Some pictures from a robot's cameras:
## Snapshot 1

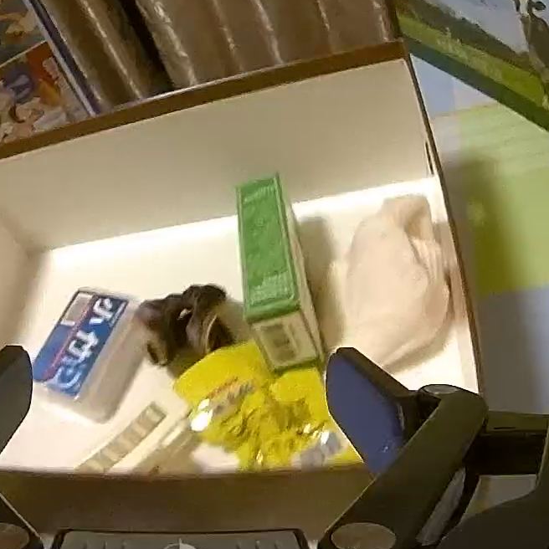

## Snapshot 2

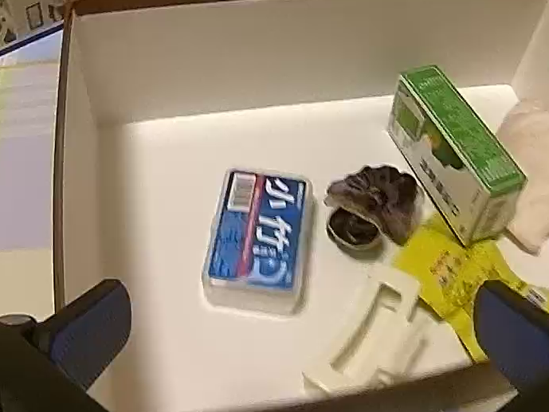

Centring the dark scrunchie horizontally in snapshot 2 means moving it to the left.
